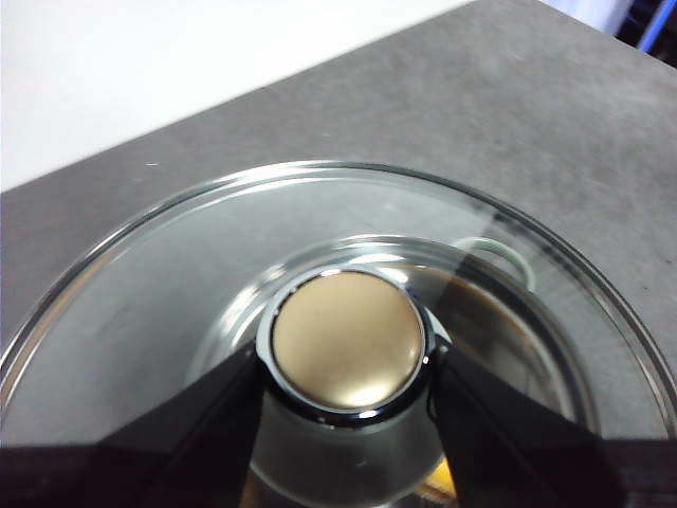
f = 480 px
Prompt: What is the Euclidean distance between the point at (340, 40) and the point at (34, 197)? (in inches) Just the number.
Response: 18

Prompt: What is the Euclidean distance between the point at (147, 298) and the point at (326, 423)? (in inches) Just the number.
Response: 6

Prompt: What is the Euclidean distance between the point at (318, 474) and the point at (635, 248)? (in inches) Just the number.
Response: 21

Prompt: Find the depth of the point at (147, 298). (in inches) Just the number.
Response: 9

